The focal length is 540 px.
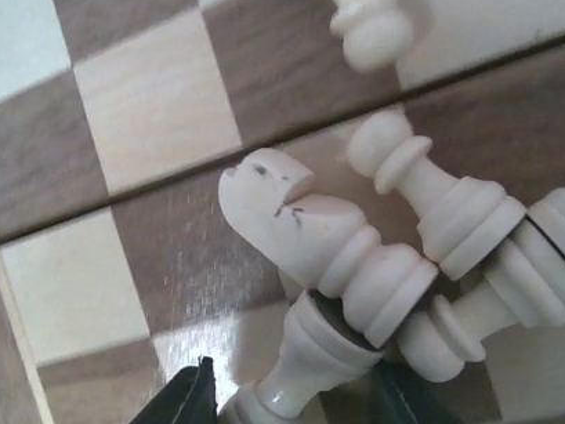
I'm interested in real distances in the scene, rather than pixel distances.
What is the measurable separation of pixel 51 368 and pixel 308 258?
0.231 feet

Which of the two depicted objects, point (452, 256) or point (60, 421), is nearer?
point (452, 256)

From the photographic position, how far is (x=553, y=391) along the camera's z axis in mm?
90

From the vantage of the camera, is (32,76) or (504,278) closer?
(504,278)

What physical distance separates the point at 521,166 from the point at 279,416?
58mm

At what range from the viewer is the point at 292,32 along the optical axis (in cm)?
9.7

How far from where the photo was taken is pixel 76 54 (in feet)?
0.363

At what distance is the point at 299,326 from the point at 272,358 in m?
0.021

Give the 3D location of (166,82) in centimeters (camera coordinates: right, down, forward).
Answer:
(-2.3, -2.5, 10.5)

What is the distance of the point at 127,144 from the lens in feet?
0.356

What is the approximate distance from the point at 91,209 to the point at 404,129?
66mm

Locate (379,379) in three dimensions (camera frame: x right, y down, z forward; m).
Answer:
(0.015, 0.027, 0.087)

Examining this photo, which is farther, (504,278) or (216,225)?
(216,225)

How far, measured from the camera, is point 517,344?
0.299 feet

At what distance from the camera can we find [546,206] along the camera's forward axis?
7.7cm

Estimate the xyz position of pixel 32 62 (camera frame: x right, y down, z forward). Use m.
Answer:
(-0.053, -0.032, 0.114)

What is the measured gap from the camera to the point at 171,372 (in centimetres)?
11.0

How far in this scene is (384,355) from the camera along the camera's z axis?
88 mm

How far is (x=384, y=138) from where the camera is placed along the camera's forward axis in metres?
0.085

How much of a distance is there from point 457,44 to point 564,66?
0.055 ft

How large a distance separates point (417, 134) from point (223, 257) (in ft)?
0.140
